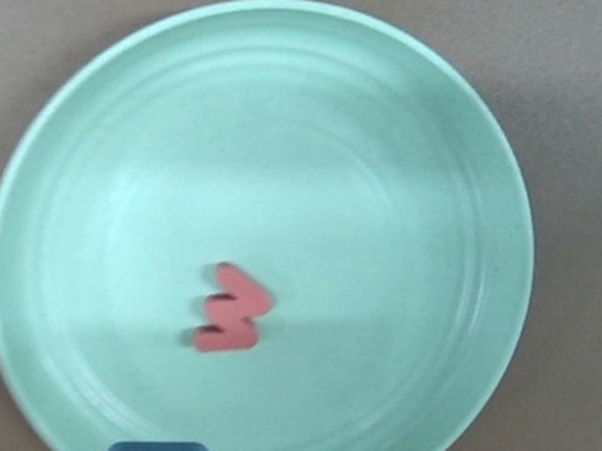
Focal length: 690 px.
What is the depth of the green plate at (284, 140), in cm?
25.3
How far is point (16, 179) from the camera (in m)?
0.23
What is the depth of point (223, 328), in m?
0.27
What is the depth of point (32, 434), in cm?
28.9
